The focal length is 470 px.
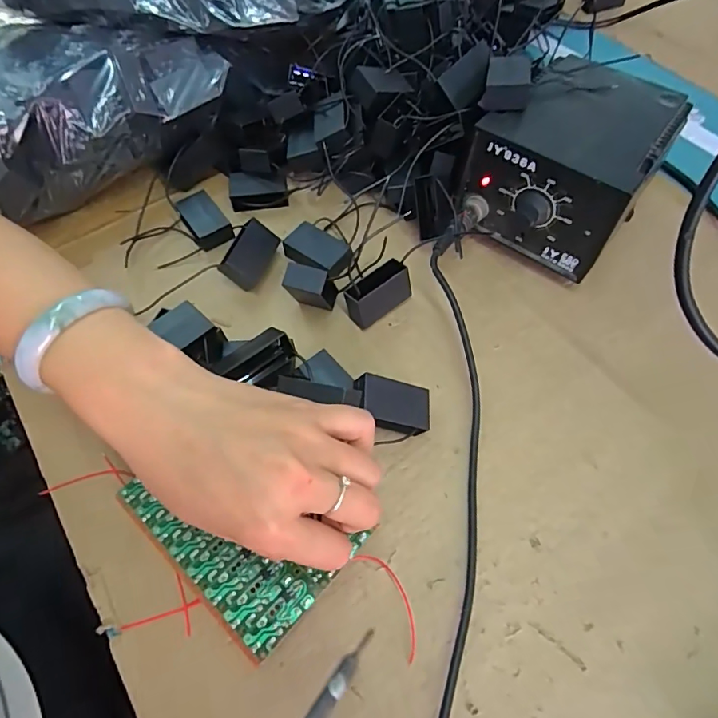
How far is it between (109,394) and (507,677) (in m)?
0.246

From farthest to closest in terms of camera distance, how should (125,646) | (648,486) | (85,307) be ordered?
(648,486) > (125,646) > (85,307)

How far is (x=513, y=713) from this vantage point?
0.239 metres

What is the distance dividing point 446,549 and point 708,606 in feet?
0.476

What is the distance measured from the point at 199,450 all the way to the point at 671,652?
268mm

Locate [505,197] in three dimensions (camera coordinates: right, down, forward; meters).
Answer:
(0.107, -0.118, 0.344)

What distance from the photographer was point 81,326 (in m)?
0.225

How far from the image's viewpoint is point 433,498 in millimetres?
291

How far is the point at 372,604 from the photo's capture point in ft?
0.868

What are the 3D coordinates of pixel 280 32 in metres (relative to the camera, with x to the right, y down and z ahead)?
(-0.069, -0.287, 0.412)

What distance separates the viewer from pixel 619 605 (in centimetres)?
26.2

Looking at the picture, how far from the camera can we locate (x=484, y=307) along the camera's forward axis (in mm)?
357

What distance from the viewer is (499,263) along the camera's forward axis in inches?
14.91

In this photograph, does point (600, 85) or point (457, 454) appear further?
point (600, 85)

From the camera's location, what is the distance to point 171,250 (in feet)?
1.264

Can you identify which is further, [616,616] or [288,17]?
[288,17]

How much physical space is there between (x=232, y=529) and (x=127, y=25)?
393 mm

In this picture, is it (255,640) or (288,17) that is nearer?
(255,640)

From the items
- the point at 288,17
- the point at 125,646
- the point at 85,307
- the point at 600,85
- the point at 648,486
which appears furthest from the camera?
the point at 288,17

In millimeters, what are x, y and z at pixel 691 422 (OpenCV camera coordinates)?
(224, 42, 316)

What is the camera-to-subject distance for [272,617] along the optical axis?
0.252 metres

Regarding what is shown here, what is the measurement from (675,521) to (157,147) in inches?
18.27

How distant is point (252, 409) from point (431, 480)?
135 mm
